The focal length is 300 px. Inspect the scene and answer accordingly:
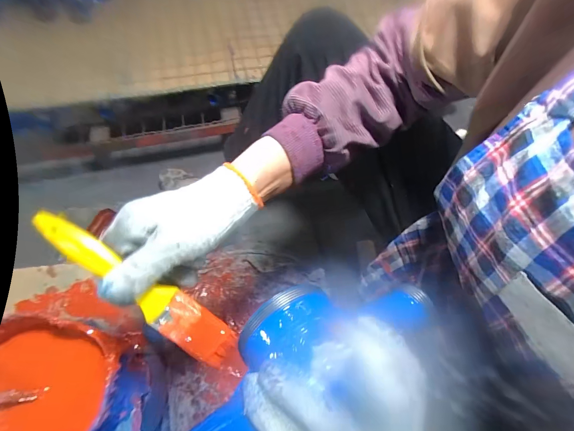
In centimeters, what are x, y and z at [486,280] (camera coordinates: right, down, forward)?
(14.3, 4.7, 21.8)

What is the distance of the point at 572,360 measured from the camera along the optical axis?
16.7 cm

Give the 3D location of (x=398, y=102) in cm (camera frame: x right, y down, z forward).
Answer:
(11.6, -11.8, 31.6)

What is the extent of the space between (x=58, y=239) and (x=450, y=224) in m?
0.30

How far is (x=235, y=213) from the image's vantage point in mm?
247

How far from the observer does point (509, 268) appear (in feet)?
0.62

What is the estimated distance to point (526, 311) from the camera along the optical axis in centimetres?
18.8

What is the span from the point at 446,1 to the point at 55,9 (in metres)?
0.79

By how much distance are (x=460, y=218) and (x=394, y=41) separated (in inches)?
6.92

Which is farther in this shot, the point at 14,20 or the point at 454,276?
the point at 14,20

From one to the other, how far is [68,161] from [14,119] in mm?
126

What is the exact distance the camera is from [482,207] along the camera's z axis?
7.90 inches

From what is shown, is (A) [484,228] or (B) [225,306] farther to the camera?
(B) [225,306]

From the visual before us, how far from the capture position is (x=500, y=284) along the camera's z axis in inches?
7.99

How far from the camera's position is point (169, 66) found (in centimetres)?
66.9

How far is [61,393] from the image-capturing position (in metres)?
0.33

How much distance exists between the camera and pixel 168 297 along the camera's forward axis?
0.779 ft

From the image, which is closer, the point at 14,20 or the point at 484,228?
the point at 484,228

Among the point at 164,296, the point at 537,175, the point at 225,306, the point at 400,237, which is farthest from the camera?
the point at 225,306

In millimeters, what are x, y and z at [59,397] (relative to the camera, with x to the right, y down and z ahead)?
(-246, 197, 329)

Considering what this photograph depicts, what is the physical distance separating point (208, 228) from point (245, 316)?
1.426ft

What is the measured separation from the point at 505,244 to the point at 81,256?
291mm

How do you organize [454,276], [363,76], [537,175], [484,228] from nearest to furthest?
[537,175]
[484,228]
[363,76]
[454,276]
